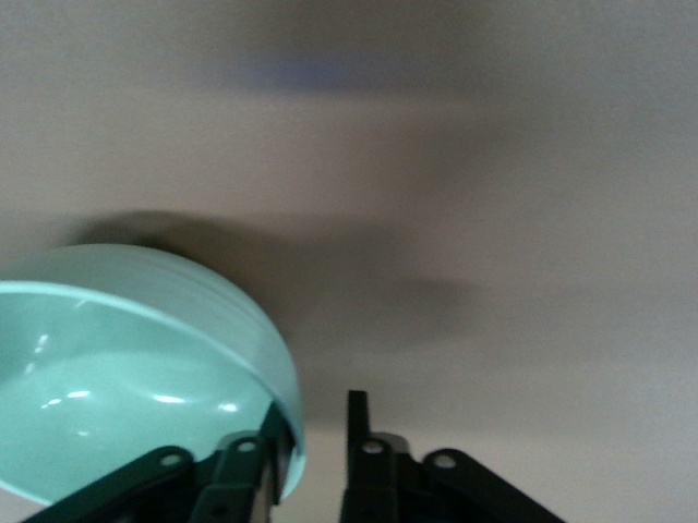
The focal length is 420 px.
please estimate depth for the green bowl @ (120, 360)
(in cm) The camera is 18.4 centimeters from the green bowl @ (120, 360).
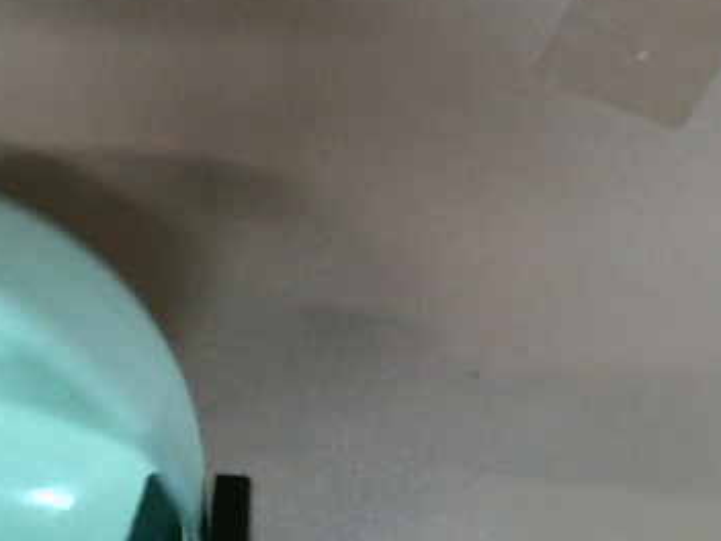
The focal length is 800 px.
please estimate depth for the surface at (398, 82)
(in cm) The camera is 15.0 centimeters from the surface at (398, 82).
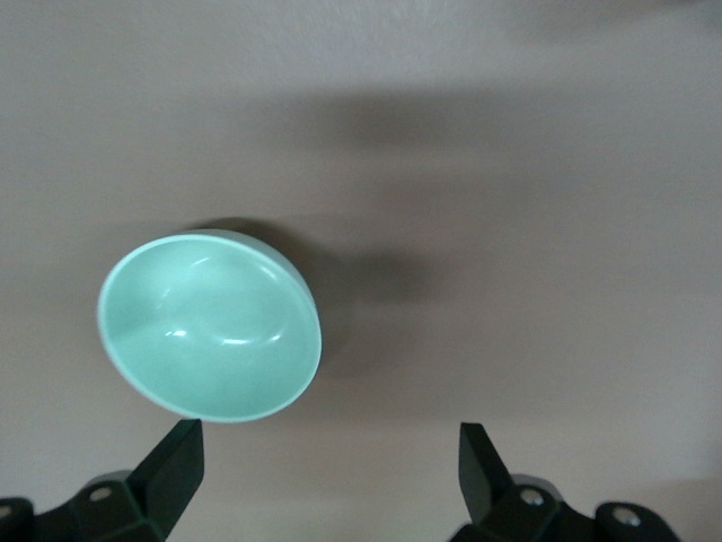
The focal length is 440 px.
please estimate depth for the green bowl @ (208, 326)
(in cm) The camera is 32.0 centimeters from the green bowl @ (208, 326).
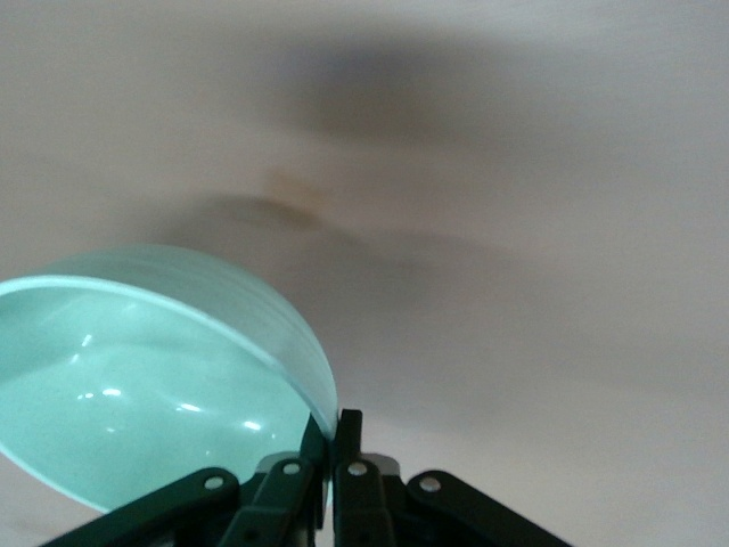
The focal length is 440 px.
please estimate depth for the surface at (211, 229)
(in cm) The camera is 22.6 centimeters from the surface at (211, 229).
